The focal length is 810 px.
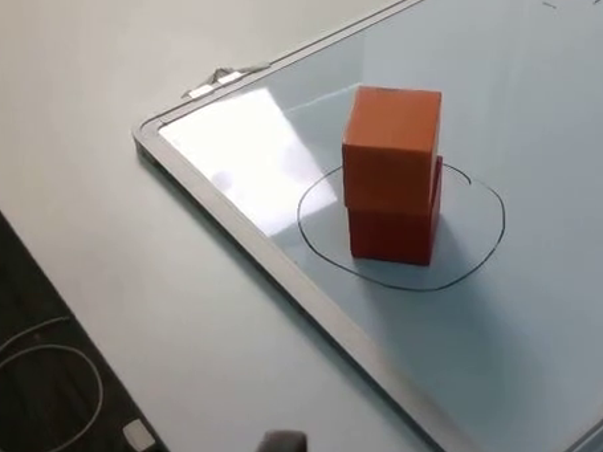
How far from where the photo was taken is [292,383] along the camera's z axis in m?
0.454

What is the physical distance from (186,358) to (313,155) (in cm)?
18.4

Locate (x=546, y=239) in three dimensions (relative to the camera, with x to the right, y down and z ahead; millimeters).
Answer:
(156, 8, 508)

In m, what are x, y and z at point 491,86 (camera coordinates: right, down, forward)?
(0.145, -0.107, 0.623)

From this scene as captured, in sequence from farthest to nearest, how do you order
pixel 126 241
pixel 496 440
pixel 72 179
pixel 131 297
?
1. pixel 72 179
2. pixel 126 241
3. pixel 131 297
4. pixel 496 440

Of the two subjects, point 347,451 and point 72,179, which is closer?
point 347,451

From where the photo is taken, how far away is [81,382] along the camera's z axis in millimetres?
1476

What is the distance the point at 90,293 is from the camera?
0.512 meters

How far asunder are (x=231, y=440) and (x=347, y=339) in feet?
0.288

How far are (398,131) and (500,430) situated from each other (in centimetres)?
16.8

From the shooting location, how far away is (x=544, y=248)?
19.80 inches

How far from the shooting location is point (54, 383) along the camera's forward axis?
4.856ft

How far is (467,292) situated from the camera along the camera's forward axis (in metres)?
0.483

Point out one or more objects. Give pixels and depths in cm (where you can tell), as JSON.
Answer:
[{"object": "orange cube", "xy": [391, 142], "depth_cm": 43.0}, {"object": "looped cable", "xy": [35, 395]}]

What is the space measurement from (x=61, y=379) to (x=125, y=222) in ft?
3.349

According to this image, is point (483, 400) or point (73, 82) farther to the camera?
point (73, 82)

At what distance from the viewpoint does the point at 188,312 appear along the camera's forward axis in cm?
49.6

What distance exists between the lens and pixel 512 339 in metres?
0.457
